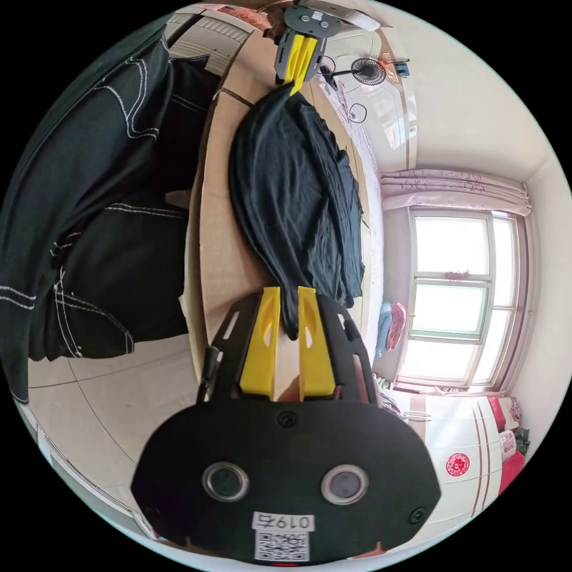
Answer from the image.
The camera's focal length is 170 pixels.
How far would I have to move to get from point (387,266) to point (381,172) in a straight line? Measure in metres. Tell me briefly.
1.61 metres or so.
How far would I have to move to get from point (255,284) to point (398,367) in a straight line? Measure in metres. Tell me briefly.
3.77 metres or so.
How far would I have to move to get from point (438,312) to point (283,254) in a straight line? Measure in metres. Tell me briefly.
3.61 metres or so.
